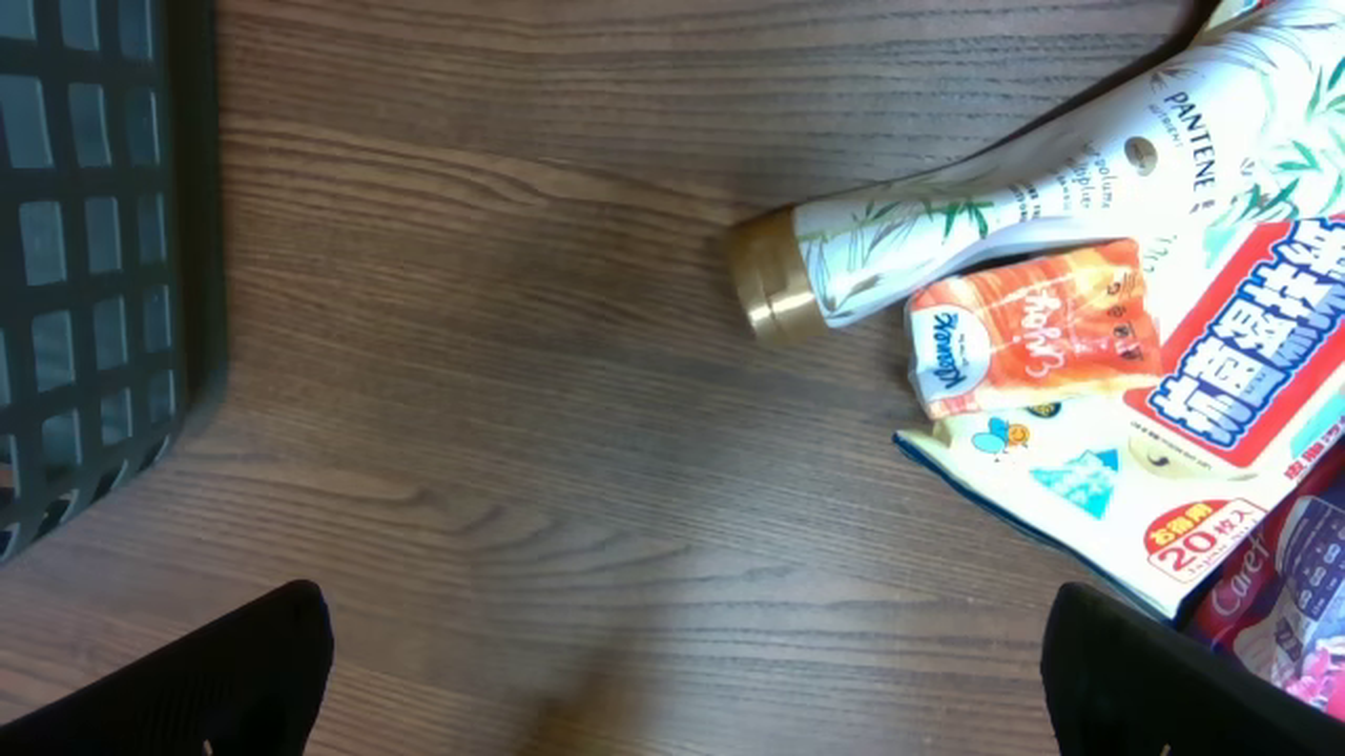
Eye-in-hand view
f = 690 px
the white Pantene tube at (1165, 160) camera depth (cm)	20.0
sensor-to-packet at (1035, 334) distance (cm)	23.3
estimated width of the packet at (1035, 334) (cm)	4.8
the white Pantene tube at (1165, 160) ↔ the packet at (1035, 334) distance (cm)	6.3
